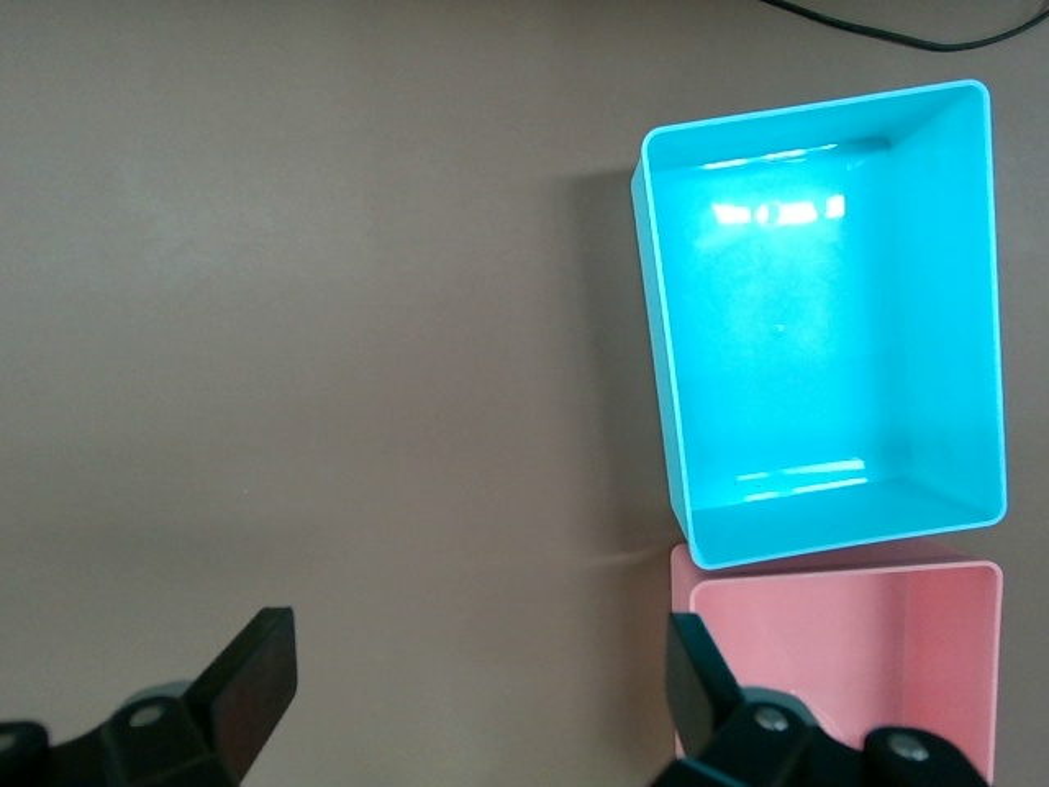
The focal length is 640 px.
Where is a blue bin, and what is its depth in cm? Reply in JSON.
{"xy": [817, 236], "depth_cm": 53.7}
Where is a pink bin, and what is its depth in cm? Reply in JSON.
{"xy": [879, 635], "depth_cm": 57.8}
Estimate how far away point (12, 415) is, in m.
0.54
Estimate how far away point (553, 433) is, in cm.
55.4
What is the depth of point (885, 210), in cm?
53.4
